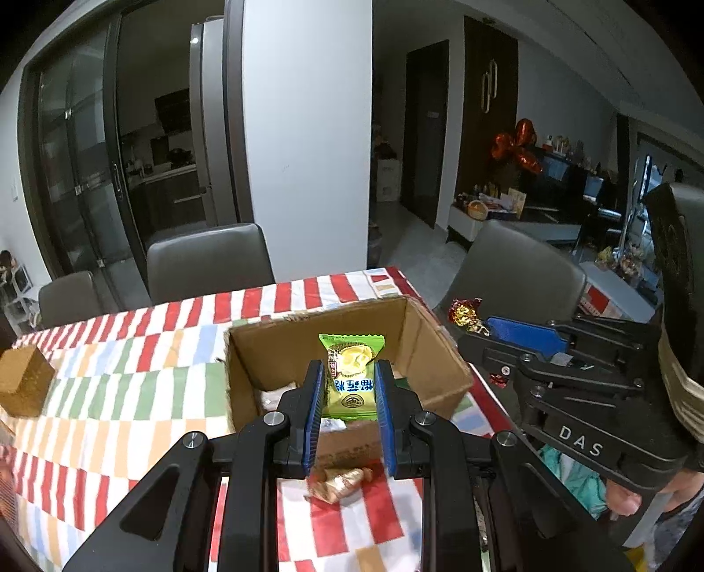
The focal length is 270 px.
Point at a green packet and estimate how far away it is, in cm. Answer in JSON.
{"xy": [350, 354], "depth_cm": 11.7}
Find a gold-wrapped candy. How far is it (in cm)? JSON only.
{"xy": [328, 485], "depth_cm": 24.2}
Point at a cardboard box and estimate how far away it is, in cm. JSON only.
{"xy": [267, 354], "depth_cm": 32.6}
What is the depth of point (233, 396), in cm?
23.3
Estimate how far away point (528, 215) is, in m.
2.273
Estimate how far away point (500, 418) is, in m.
0.344
